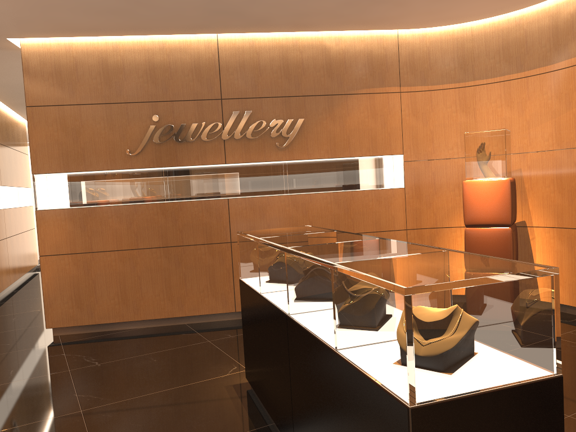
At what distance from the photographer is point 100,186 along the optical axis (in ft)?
18.5

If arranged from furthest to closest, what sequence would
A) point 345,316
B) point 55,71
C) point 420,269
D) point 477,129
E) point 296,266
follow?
point 477,129, point 55,71, point 296,266, point 345,316, point 420,269

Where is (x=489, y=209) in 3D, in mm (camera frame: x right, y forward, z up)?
(2056, 5101, 66)

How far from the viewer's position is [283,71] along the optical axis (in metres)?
5.83

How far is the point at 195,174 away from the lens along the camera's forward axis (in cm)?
577

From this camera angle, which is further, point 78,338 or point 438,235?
point 438,235

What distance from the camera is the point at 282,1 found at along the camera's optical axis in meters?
4.75

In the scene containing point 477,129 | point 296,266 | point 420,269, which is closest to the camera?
point 420,269

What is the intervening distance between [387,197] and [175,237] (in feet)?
8.46

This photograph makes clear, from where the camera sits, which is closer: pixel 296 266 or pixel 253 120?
pixel 296 266

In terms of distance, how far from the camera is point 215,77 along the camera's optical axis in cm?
574

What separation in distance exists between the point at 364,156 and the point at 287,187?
100 cm

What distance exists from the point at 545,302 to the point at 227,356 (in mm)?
3457

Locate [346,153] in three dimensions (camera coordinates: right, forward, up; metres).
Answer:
(0.70, 5.97, 0.75)

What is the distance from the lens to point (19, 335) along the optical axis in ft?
19.1

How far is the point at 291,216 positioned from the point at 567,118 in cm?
313

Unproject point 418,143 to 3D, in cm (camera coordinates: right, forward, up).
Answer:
(159, 606, 88)

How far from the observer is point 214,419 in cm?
339

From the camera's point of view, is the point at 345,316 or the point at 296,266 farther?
the point at 296,266

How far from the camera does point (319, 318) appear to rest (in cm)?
226

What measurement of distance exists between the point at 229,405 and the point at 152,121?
3392 millimetres

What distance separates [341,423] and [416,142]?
455cm

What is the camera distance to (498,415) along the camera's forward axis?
5.38 feet
